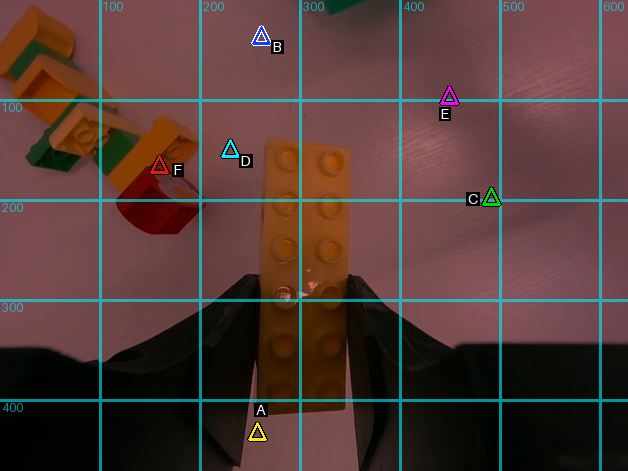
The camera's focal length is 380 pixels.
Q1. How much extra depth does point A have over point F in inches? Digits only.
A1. 3.0

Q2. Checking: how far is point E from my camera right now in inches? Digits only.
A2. 11.8

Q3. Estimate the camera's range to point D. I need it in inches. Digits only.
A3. 12.4

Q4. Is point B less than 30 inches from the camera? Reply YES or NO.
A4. YES.

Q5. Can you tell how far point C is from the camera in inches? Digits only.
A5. 12.2

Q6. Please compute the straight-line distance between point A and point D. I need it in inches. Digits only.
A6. 10.3

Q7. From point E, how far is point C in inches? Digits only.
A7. 3.4

